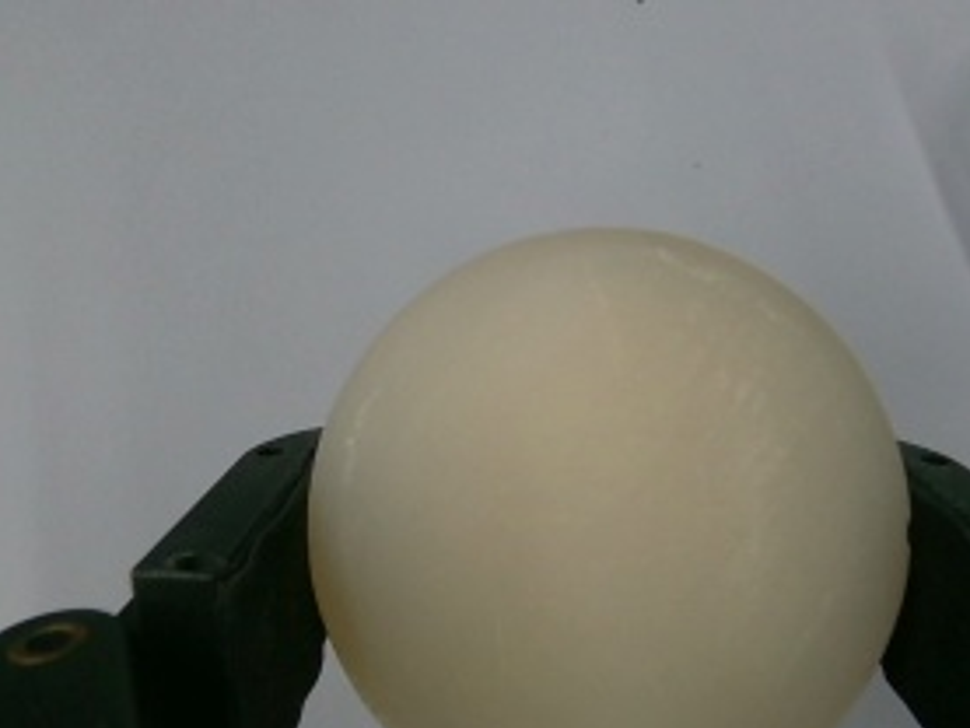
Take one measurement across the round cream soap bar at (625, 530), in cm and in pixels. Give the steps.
Real size: about 5.9 cm
Opposite edges: (313, 530), (905, 530)
Apparent size = 905 - 313 = 592 px
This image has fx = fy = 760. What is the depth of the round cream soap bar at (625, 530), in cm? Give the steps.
Depth = focal length * real size / apparent size = 760 * 5.9 / 592 = 7.6 cm
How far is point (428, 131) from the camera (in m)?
0.179
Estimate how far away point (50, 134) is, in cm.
18.9
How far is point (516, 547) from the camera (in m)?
0.070
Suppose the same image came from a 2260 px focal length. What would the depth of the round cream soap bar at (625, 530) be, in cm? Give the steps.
Depth = focal length * real size / apparent size = 2260 * 5.9 / 592 = 22.5 cm
